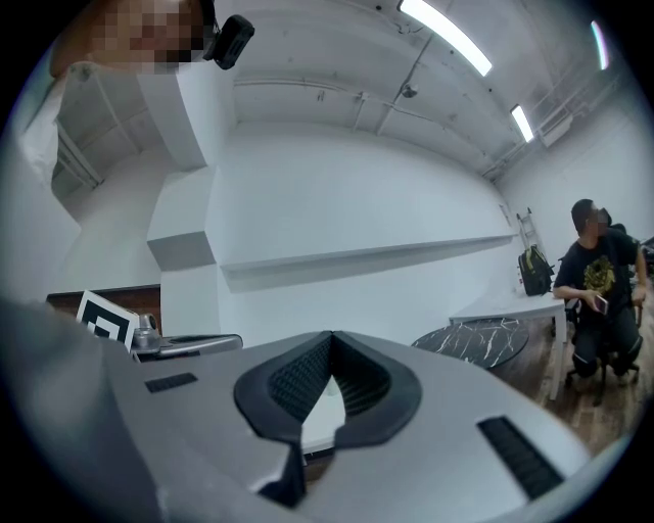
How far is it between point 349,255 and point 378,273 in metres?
0.275

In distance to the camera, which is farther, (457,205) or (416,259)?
(457,205)

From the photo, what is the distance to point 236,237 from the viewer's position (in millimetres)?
855

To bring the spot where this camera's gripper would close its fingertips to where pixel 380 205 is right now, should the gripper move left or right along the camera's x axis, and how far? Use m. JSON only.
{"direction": "right", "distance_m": 0.414}

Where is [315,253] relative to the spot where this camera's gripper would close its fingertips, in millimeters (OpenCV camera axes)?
(-92, -74, 837)

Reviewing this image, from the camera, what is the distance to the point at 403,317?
3.694ft

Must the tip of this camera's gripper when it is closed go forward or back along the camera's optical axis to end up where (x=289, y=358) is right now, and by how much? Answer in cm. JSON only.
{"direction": "back", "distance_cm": 4.1}

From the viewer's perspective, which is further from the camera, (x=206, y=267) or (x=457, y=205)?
(x=457, y=205)

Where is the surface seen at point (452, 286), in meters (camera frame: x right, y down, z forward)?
(1.259, 0.306, 1.353)

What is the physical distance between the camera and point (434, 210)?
1391mm

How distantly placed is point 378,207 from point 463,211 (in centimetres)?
138.1

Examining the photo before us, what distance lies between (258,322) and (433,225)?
1675 millimetres

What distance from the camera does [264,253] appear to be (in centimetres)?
86.8

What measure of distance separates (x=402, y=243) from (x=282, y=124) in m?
1.725

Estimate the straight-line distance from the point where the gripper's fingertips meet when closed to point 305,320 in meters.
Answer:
0.938

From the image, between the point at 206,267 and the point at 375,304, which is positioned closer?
the point at 206,267

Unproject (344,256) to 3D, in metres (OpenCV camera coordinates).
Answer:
(0.102, -0.003, 1.149)

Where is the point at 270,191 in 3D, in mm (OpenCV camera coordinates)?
(-435, -470, 1010)

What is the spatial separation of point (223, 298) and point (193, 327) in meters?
0.231

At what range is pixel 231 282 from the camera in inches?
35.65

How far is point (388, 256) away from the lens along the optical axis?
49.37 inches

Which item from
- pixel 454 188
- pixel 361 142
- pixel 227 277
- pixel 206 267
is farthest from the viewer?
pixel 454 188

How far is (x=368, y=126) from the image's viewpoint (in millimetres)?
1581

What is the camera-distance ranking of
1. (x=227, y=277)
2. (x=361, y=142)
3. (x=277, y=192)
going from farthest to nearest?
1. (x=361, y=142)
2. (x=277, y=192)
3. (x=227, y=277)

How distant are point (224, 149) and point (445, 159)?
10.212 feet

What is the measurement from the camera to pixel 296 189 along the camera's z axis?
1067mm

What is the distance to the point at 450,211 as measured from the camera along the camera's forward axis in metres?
1.474
